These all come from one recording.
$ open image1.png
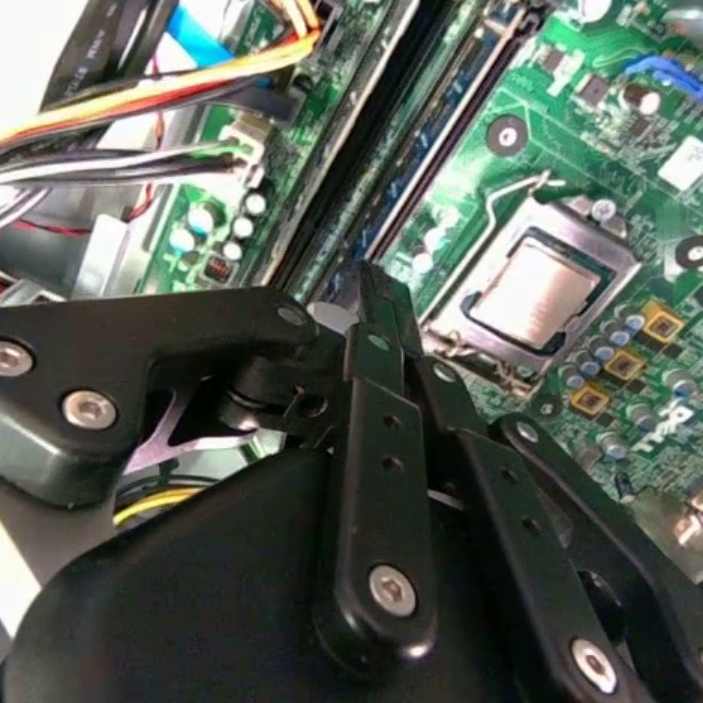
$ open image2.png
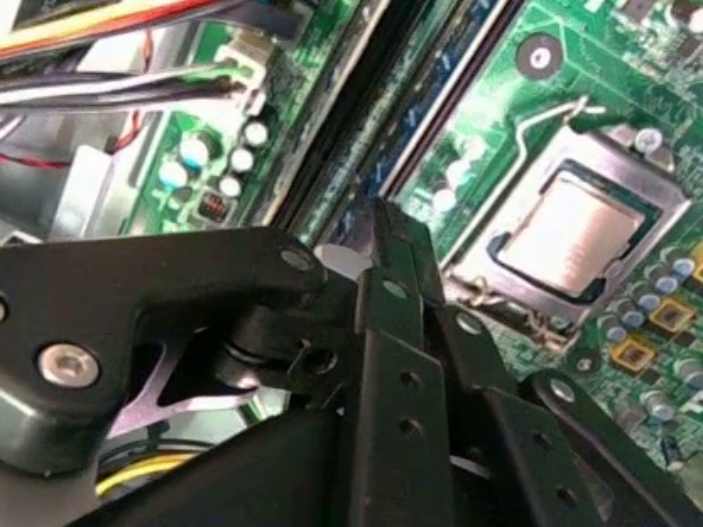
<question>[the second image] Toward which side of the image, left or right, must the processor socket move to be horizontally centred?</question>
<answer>left</answer>
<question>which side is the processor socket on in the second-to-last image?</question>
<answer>right</answer>
